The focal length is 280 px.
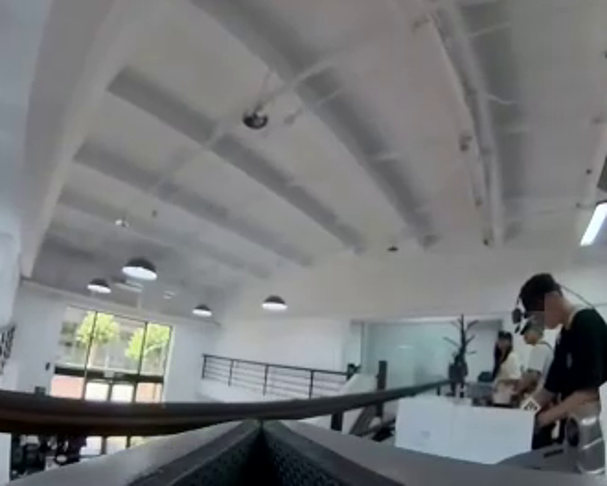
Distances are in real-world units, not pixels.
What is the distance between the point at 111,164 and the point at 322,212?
3.686m

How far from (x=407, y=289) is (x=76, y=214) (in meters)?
6.954

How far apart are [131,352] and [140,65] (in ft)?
20.434

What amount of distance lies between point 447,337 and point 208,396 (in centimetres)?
605.8

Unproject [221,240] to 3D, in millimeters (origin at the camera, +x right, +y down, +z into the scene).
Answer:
(-1817, -88, 6050)

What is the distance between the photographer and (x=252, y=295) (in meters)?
7.323

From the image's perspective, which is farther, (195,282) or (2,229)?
(195,282)

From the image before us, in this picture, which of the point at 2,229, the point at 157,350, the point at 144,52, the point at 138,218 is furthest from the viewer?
the point at 157,350

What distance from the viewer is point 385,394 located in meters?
1.669

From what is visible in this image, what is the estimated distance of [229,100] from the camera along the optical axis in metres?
2.972

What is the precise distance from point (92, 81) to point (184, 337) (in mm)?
6044

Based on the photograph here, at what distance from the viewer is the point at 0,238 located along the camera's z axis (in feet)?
10.230

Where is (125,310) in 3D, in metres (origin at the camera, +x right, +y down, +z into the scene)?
(-4.321, 1.573, 5.778)

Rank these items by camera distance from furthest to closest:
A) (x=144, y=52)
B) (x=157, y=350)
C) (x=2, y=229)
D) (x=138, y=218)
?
(x=157, y=350), (x=138, y=218), (x=2, y=229), (x=144, y=52)

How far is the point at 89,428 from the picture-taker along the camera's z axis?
377 mm

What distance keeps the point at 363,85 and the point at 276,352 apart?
19.038 feet

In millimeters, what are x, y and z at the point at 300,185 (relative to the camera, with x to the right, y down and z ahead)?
(-34, -933, 4511)

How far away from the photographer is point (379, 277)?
6.087 metres

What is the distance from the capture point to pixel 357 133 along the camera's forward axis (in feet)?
11.024

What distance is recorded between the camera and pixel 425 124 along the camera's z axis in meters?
3.094

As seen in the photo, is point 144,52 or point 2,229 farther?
point 2,229

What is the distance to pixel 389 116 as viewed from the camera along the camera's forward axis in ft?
10.066

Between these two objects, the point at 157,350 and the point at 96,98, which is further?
the point at 157,350
